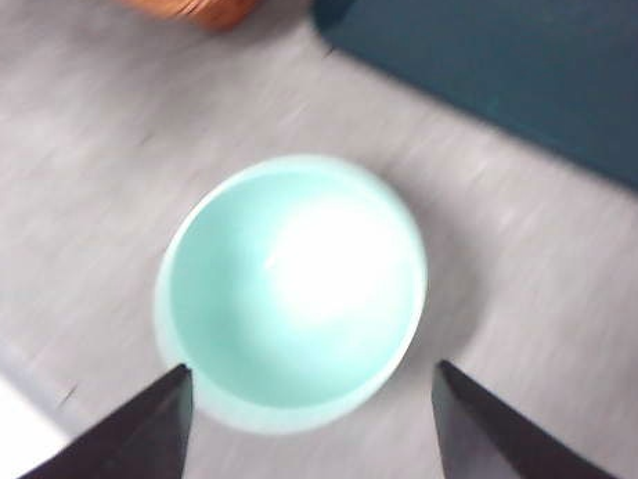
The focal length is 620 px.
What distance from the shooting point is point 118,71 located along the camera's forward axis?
1.326 ft

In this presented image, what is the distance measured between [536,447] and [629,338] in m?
0.224

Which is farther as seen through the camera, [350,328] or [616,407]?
[350,328]

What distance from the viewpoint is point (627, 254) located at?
29.4cm

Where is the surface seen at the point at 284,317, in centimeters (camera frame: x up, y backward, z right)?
(-4.1, -32.3, -1.8)

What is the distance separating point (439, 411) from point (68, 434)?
0.281m

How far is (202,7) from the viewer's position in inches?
12.84

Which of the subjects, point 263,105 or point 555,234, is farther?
point 263,105

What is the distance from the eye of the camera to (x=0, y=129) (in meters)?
0.413

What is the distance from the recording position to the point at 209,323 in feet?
0.991

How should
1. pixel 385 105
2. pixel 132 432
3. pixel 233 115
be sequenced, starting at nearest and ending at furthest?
pixel 132 432 → pixel 385 105 → pixel 233 115

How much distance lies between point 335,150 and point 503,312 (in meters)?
0.125

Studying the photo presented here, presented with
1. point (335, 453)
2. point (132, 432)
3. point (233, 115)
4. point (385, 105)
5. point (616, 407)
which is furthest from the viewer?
point (233, 115)

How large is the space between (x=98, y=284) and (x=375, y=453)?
0.182 metres

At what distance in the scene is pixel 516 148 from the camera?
323mm

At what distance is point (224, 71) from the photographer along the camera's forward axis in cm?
38.3

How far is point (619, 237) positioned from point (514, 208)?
0.161 feet

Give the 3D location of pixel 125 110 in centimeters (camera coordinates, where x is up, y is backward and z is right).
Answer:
(8.2, -39.3, -12.3)

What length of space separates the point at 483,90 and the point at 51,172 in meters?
0.265

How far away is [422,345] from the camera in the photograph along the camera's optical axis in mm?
305

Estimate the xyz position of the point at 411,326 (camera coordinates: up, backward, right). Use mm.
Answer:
(-36, -260, 39)

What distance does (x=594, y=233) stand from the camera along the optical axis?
0.300 metres

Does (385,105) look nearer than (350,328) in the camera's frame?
No
